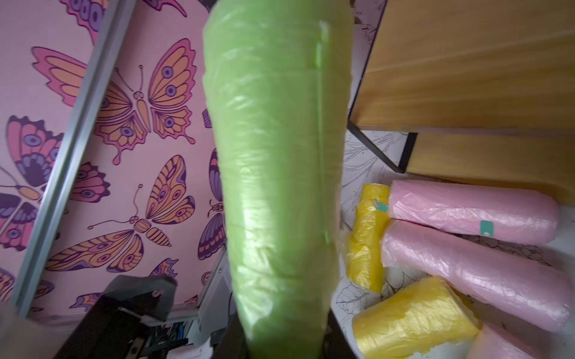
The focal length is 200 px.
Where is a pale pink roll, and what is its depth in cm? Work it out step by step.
Position in the image: (474, 266)
Endpoints: (469, 294), (487, 247)
Size in the image = √((487 - 469)² + (294 - 247)²) = 50 px
Physical size ≈ 4.9 cm
Depth = focal length · physical size / size in the image = 200 · 4.9 / 50 = 19.6 cm
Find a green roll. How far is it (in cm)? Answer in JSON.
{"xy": [278, 46], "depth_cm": 5.3}
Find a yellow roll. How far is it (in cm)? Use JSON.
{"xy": [372, 218], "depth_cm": 28.9}
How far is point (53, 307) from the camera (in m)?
0.439
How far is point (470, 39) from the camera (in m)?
0.141
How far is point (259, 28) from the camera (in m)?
0.054
